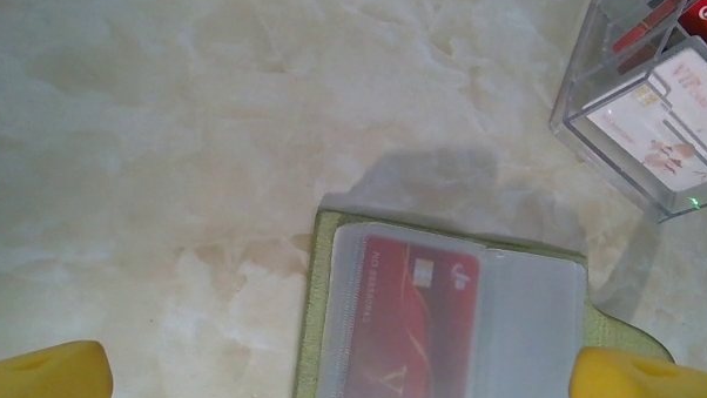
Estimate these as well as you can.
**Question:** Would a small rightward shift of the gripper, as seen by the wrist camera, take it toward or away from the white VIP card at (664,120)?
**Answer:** toward

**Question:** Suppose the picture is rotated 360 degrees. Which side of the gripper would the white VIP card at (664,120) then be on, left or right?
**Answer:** right

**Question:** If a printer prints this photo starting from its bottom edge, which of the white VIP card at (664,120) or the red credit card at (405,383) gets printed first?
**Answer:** the red credit card

